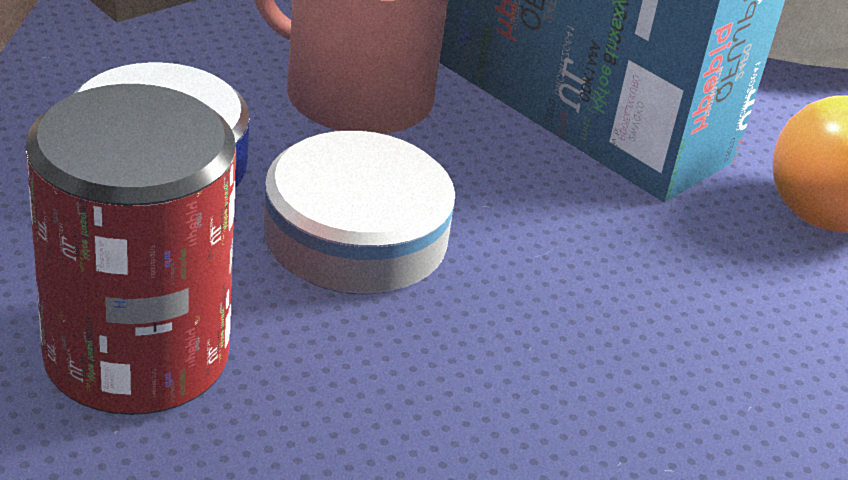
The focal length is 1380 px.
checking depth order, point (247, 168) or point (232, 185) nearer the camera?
point (232, 185)
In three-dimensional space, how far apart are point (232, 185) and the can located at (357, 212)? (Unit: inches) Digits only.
4.0
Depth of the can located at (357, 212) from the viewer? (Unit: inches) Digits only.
23.5
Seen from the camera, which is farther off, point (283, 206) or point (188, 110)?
point (283, 206)
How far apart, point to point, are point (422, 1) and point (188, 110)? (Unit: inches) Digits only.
7.7
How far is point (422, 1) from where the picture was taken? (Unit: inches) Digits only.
26.4
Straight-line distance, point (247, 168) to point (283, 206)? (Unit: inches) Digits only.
3.2
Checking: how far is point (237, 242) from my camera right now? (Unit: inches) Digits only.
24.7
